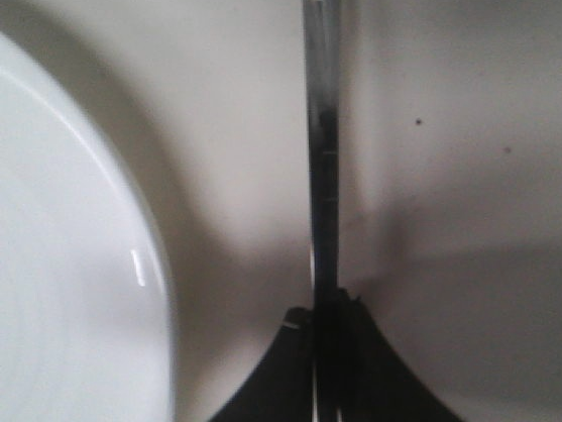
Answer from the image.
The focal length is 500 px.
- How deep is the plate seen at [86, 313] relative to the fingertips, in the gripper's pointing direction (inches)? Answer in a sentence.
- It's 0.8 inches.
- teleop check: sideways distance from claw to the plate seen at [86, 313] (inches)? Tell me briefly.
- Close to 2.7 inches to the left.
